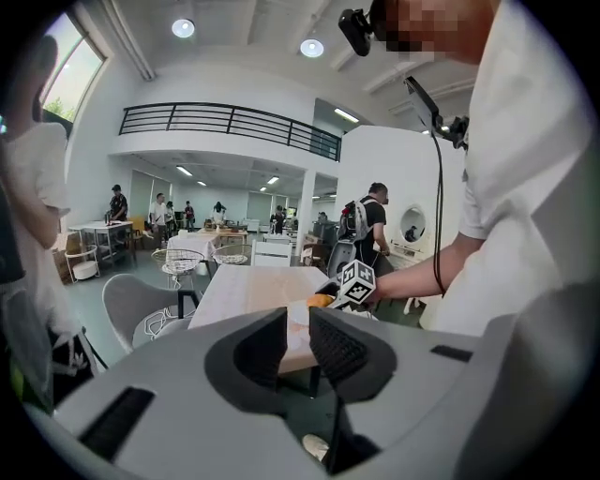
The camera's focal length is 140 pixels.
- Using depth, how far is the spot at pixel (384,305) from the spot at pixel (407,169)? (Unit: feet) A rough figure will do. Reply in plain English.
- Straight line: 8 ft.
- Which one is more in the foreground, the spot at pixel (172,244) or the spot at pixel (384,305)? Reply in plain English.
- Should be the spot at pixel (172,244).
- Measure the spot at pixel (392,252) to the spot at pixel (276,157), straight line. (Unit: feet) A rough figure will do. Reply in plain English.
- That's roughly 10 ft.
